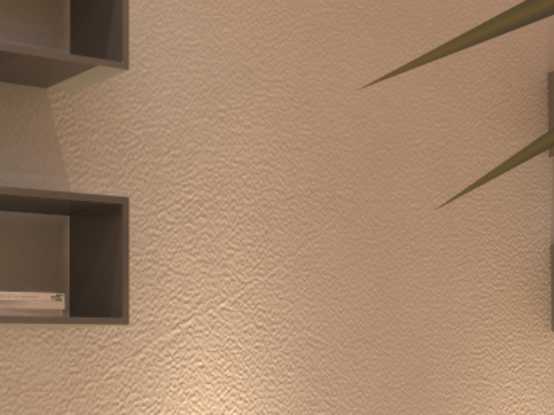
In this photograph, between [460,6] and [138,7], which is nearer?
[138,7]

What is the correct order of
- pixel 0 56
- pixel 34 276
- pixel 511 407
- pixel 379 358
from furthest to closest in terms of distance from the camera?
pixel 511 407 > pixel 379 358 > pixel 34 276 > pixel 0 56

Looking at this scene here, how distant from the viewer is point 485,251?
3406 millimetres

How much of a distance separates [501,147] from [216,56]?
0.99 m

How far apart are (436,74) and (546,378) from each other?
962mm

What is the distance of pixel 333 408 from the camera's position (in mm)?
3032

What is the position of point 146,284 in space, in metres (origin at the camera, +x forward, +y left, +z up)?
(2.76, 0.30, -0.18)

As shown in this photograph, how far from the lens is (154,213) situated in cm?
279

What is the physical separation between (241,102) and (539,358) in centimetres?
124

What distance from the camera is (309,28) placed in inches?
123

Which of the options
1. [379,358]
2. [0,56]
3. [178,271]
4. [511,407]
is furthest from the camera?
[511,407]

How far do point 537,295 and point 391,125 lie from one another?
2.37ft

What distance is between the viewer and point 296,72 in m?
3.08

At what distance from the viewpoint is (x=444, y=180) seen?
11.0ft

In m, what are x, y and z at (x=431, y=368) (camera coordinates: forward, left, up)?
(3.24, -0.43, -0.44)

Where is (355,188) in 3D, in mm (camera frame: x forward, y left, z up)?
(3149, -208, 50)

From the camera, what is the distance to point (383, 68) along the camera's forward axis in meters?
3.25

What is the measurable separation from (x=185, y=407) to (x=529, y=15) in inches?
85.1

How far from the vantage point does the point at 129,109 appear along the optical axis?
2.78 m

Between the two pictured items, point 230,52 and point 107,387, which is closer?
point 107,387

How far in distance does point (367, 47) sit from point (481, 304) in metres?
0.80

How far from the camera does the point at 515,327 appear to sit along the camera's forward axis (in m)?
3.45

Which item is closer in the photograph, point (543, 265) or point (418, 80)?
point (418, 80)
